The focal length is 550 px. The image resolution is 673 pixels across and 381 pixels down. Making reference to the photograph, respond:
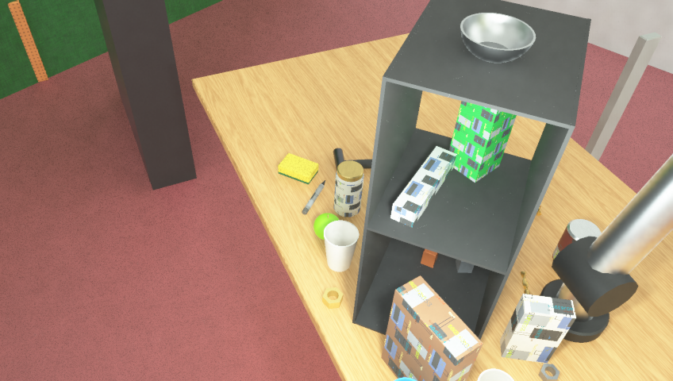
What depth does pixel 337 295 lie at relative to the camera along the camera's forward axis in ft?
3.856

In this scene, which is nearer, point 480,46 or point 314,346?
point 480,46

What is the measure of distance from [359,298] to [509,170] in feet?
1.256

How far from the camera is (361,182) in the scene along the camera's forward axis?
4.197 feet

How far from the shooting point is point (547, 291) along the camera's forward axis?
46.36 inches

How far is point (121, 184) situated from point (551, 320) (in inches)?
86.87

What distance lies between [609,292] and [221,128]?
1.056 m

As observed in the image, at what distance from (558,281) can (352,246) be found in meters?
0.453

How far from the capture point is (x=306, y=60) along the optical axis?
1837 millimetres

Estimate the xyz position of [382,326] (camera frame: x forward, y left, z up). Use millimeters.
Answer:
(1133, -93, -278)

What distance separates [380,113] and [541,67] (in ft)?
0.749

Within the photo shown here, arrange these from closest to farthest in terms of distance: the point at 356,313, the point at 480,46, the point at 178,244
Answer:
the point at 480,46 < the point at 356,313 < the point at 178,244

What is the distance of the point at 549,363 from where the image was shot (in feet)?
3.604

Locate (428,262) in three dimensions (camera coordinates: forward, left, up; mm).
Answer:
(1236, -206, -160)

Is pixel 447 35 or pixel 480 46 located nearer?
pixel 480 46

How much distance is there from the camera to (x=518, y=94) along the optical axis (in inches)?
27.86

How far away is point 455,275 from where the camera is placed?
4.049ft

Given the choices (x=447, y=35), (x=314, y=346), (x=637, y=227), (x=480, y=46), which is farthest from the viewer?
(x=314, y=346)

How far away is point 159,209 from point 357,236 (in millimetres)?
1633

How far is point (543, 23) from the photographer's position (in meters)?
0.844

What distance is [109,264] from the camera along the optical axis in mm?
2329

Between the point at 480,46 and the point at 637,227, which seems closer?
the point at 480,46

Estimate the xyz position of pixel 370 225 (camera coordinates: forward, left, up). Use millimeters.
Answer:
(931, -57, -59)
